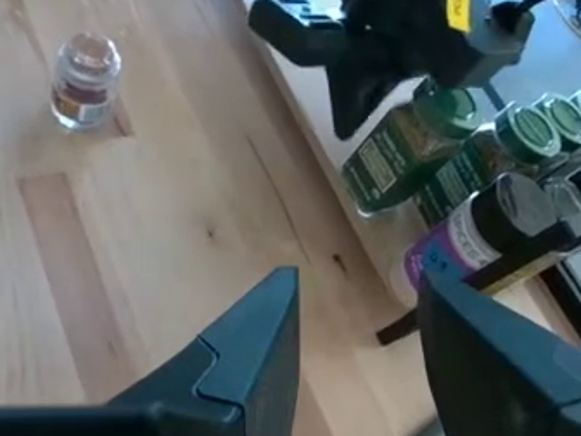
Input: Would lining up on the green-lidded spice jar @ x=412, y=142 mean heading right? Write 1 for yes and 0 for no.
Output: 1
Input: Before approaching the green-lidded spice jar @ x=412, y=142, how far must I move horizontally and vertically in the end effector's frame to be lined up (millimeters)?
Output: 55 mm to the right; 40 mm down
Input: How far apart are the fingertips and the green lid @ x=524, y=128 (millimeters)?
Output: Approximately 288 mm
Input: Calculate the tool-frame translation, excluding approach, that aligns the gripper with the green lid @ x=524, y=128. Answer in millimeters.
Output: 128 mm to the right; 32 mm down
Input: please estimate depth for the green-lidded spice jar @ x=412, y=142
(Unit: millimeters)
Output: Approximately 358 mm
